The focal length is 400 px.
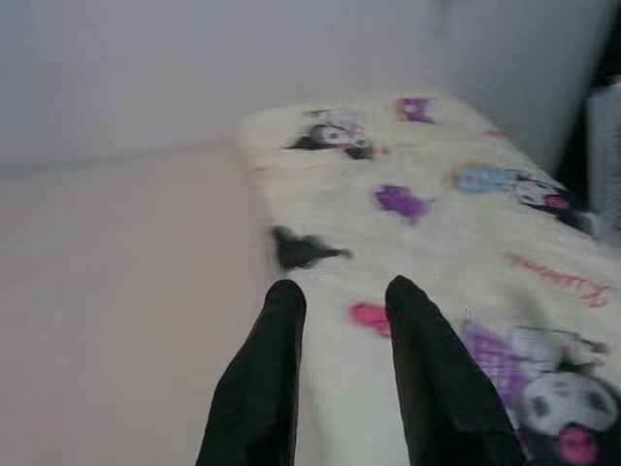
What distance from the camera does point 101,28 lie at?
0.86 m

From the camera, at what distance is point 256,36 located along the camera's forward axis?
36.54 inches

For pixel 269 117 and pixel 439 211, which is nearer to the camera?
pixel 439 211

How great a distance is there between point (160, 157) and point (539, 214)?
0.87m

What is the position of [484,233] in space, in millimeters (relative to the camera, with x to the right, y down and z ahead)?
(289, 1, 679)

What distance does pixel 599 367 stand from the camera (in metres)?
0.47

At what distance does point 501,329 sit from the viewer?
51.7 centimetres

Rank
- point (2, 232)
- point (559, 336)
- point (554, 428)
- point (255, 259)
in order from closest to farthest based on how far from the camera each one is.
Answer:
point (554, 428) → point (559, 336) → point (255, 259) → point (2, 232)

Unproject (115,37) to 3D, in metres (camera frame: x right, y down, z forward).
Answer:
(-0.444, -0.433, 0.873)

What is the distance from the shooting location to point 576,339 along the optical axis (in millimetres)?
503

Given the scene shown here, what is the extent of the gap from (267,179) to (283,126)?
0.20 metres

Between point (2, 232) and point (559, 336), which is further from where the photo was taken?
point (2, 232)

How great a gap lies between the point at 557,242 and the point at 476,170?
0.806 ft

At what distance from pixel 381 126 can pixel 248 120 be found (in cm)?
33.2

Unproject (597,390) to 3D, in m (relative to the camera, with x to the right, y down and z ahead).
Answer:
(0.322, 0.181, 0.455)

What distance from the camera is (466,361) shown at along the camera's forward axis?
0.241 ft

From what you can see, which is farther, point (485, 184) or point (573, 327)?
point (485, 184)

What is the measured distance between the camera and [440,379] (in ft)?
0.23

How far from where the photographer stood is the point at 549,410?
1.433 feet

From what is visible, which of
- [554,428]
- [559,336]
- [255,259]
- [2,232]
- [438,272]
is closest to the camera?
[554,428]

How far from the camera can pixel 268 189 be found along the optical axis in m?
0.80

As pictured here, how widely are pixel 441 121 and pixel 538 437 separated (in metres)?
0.77

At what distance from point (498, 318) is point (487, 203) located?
0.947ft
